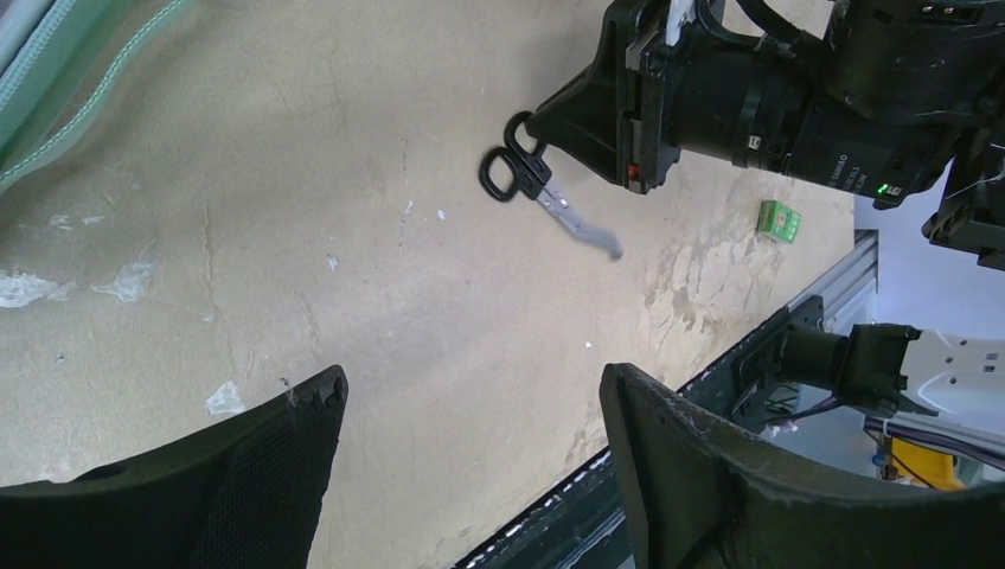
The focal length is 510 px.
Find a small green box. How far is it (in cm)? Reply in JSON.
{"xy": [780, 218], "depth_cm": 53.1}
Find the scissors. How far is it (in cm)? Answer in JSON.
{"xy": [532, 183], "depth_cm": 34.4}
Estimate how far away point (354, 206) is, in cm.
27.5
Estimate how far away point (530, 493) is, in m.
0.39
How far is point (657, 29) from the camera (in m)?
0.22
